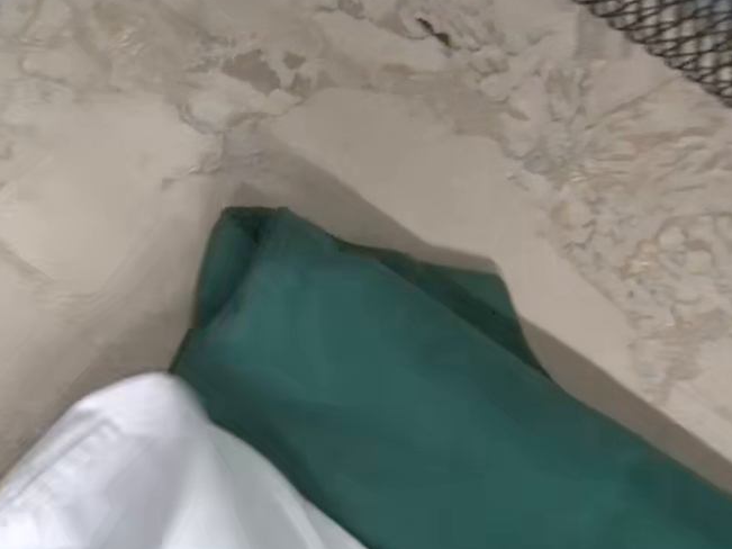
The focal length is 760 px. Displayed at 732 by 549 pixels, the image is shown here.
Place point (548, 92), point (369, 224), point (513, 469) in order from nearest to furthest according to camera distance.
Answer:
point (513, 469) < point (369, 224) < point (548, 92)

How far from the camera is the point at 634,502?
23.5 centimetres

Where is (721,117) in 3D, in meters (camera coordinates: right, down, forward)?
(0.124, -0.052, 0.301)

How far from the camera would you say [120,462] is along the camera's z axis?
185 mm

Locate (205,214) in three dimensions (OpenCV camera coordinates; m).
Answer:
(-0.054, -0.018, 0.242)

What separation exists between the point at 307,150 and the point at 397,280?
0.185ft

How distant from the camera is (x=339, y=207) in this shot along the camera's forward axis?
0.255 metres

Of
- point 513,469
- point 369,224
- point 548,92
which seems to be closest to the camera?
point 513,469

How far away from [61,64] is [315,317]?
4.65 inches

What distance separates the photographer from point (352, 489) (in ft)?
0.694

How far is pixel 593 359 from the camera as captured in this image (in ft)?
0.879

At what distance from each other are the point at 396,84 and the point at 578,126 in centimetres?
6.7

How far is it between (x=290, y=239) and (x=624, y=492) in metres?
0.119

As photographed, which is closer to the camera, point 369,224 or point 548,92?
point 369,224

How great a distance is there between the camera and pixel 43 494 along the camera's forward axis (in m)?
0.183

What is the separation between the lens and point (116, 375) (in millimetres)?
223

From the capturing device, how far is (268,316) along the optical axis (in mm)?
213

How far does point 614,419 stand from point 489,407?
0.141 ft

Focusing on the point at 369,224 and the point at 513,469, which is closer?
the point at 513,469

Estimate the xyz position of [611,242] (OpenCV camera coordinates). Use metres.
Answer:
(0.081, -0.010, 0.279)

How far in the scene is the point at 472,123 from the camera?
0.905 feet

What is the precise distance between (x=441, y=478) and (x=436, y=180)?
9.7 cm

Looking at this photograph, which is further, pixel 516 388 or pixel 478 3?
pixel 478 3
